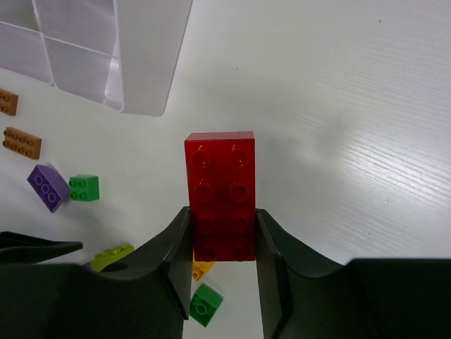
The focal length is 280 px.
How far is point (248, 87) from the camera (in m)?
0.29
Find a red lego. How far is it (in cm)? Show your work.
Pixel: (220, 158)
Edge pixels: (189, 197), (254, 196)
Size in pixels = sqrt((254 - 189)**2 + (197 - 196)**2) = 65 px
Real size ~ 3.1 cm
Depth = focal length * real size / size in pixels = 280 * 3.1 / 65 = 13.4 cm
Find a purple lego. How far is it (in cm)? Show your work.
Pixel: (44, 179)
Edge pixels: (38, 194), (60, 177)
Size in pixels = sqrt((60 - 38)**2 + (194 - 177)**2) = 28 px
Real size ~ 3.9 cm
Depth = focal length * real size / size in pixels = 280 * 3.9 / 28 = 39.0 cm
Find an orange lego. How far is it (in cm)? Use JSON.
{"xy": [19, 141], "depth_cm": 39.9}
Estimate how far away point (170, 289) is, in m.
0.08
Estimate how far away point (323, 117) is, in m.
0.27
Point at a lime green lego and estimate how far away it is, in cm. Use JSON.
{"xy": [102, 259], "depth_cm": 34.6}
